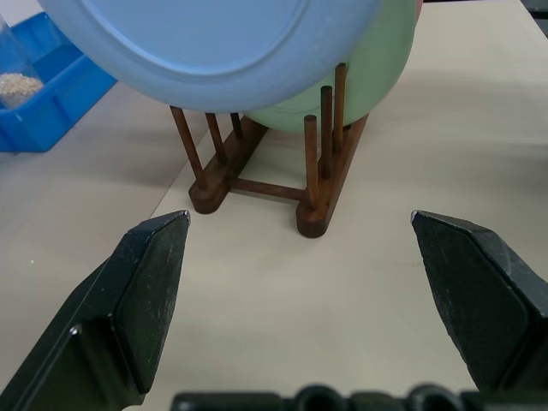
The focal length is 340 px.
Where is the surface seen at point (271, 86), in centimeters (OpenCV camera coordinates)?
(-0.2, -6.3, 17.6)

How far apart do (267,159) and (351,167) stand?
78 mm

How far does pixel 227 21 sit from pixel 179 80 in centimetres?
4.5

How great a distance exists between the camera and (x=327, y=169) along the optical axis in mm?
262

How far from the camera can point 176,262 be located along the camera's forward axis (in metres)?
0.09

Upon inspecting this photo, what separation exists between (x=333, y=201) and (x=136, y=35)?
17.0 cm

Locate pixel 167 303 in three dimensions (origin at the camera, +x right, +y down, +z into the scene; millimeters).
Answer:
(-26, 23, 81)

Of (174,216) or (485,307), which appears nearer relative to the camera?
(485,307)

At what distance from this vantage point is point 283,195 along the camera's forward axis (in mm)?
274

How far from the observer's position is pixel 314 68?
6.52 inches

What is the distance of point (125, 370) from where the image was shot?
0.213 ft

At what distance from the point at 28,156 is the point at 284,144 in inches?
12.75

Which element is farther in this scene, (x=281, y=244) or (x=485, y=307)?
(x=281, y=244)

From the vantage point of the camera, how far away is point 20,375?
0.173ft

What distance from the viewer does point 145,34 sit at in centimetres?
17.3

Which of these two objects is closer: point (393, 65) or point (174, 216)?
point (174, 216)

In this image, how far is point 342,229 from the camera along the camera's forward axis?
0.26 metres
